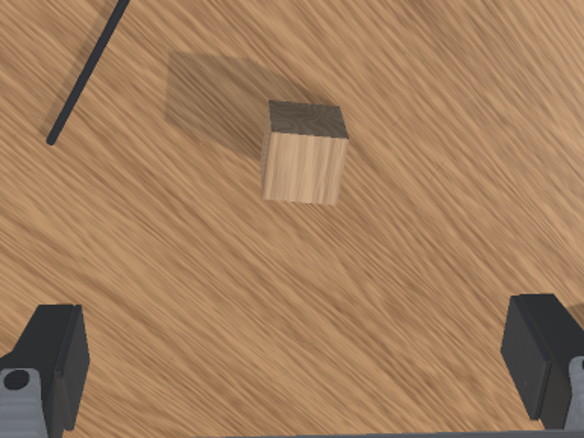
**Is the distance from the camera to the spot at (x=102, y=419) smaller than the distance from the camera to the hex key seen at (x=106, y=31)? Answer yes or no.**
No

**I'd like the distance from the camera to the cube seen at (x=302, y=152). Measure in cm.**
Seen from the camera, the cube seen at (x=302, y=152) lies at a depth of 26.0 centimeters.

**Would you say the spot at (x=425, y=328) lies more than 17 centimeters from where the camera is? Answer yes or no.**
Yes

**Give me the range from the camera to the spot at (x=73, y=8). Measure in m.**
Seen from the camera, the spot at (x=73, y=8) lies at a depth of 0.253 meters.

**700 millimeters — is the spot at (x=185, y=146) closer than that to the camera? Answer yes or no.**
Yes

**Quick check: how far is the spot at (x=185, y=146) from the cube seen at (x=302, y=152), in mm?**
From the spot at (x=185, y=146) to the cube seen at (x=302, y=152) it is 52 millimeters.

